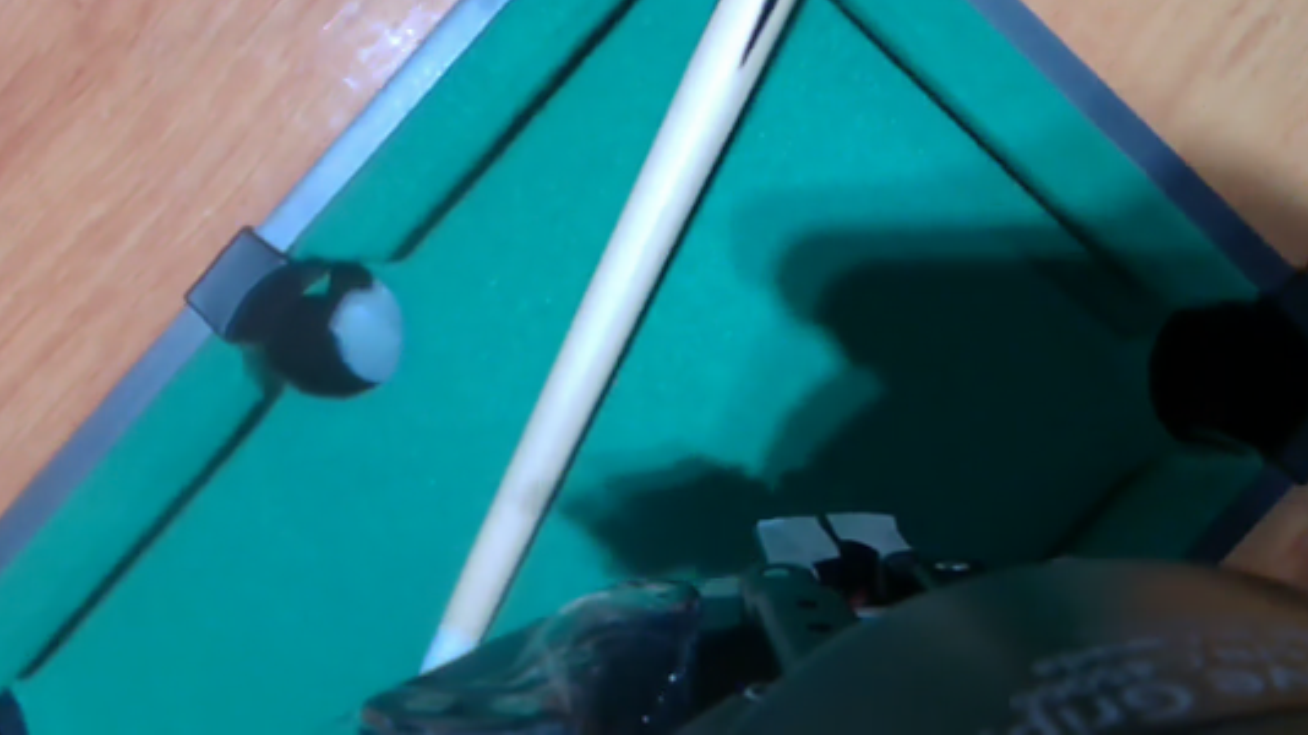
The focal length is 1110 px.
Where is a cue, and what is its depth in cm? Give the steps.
Pixel: (662, 204)
Edges: (608, 243), (663, 270)
Apparent span = √((663 - 608)² + (270 - 243)²) = 61 px
Physical span ≈ 1.5 cm
Depth = focal length · physical span / apparent span = 1110 · 1.5 / 61 = 27.3 cm
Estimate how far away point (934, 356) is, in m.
0.288
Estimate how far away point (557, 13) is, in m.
0.263
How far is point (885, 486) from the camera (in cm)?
29.1
